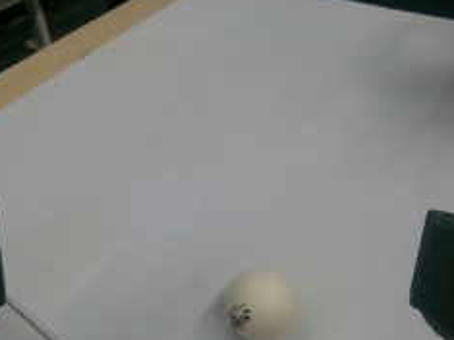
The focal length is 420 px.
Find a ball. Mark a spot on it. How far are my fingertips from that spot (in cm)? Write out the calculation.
Where the fingertips would meet: at (205, 223), depth ≈ 11.4 cm
Ball: at (259, 308), depth ≈ 22.1 cm
Ahead = object depth - fingertip depth = 22.1 - 11.4 = 10.7 cm
Right of the fingertips ≈ 3.8 cm
Down from the fingertips ≈ 5.2 cm
Total distance = √(ahead² + right² + down²) = √(10.7² + 3.8² + 5.2²) = 12.5 cm
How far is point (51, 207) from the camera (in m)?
0.33
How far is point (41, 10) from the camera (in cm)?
204.5
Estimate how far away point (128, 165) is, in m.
0.36
